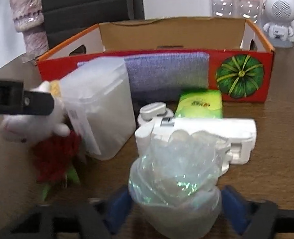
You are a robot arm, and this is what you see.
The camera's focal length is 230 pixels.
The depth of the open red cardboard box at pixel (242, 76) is 25.5 centimetres.
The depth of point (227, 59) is 24.8 centimetres.
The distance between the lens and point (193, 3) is 53.0 centimetres.
